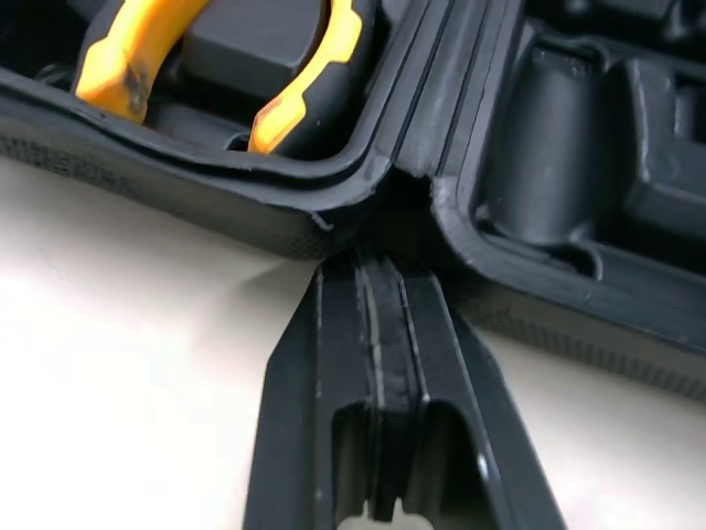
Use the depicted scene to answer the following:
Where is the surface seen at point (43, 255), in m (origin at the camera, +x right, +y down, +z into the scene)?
(-0.068, -0.002, 0.095)

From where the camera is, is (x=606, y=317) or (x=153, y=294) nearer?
(x=606, y=317)

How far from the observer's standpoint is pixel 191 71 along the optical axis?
0.094 m

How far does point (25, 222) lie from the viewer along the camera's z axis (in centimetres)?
9.8

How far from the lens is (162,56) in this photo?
92 mm

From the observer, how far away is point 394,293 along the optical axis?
0.214 ft

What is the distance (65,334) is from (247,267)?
0.040 meters

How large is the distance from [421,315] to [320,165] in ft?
0.090

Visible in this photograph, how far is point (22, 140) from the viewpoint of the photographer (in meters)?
0.081

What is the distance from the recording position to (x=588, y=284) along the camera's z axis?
6.8 cm

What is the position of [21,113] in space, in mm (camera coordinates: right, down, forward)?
(-52, -23, 67)

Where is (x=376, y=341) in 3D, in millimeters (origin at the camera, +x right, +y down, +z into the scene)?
(3, 11, 59)

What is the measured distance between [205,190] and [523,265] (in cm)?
5.1

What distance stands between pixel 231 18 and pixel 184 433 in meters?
0.087

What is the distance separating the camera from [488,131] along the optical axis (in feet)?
0.255

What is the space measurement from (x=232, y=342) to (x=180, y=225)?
1.17 inches

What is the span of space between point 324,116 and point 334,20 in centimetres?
2.4

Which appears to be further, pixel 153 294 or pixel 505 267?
pixel 153 294

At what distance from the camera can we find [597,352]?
7.9 cm

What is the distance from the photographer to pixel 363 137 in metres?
0.071
